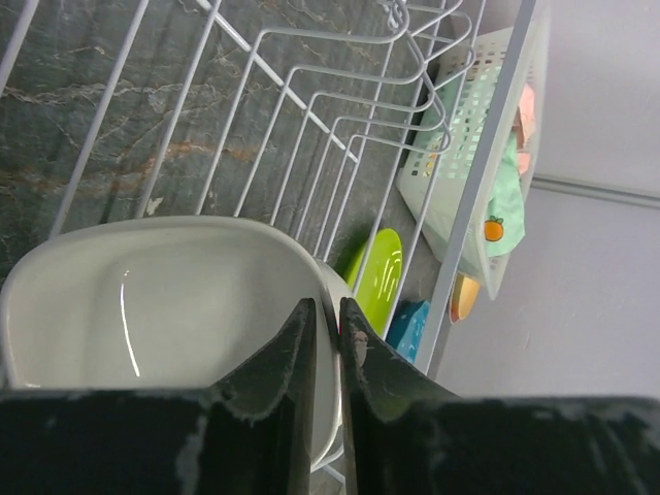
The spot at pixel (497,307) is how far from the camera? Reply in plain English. The spot at pixel (497,307) has a depth from the camera of 1028 mm.
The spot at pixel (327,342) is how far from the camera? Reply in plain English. The spot at pixel (327,342) has a depth from the camera of 134 mm.
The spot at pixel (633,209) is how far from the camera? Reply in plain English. The spot at pixel (633,209) has a depth from the camera of 948 mm.
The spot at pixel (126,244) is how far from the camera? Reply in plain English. The spot at pixel (126,244) has a depth from the camera of 171 mm.
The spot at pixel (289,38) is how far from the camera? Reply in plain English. The spot at pixel (289,38) has a depth from the camera of 272 mm.
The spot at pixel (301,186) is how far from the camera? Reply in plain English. The spot at pixel (301,186) has a depth from the camera of 324 mm.
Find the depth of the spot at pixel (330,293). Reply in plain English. The spot at pixel (330,293) sits 146 mm from the camera.
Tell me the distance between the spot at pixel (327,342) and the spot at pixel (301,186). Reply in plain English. The estimated distance from the spot at pixel (301,186) to the spot at pixel (327,342) is 204 mm.
